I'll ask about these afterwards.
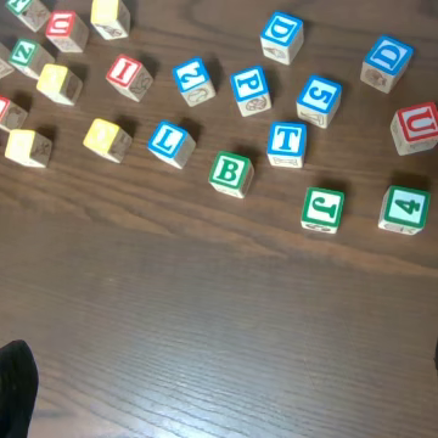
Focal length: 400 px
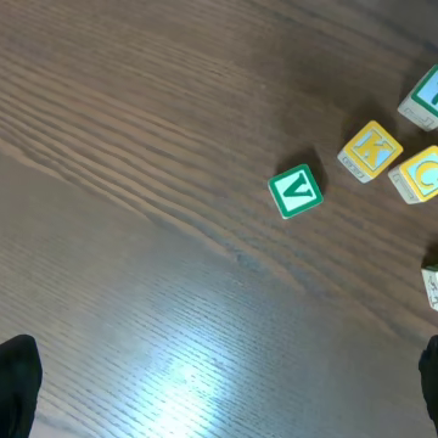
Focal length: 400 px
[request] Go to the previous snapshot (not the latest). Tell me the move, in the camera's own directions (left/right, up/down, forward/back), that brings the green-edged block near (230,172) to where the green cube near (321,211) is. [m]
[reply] Right 0.073 metres, down 0.034 metres, back 0.024 metres
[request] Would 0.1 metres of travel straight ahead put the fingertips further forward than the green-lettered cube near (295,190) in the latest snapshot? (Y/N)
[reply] N
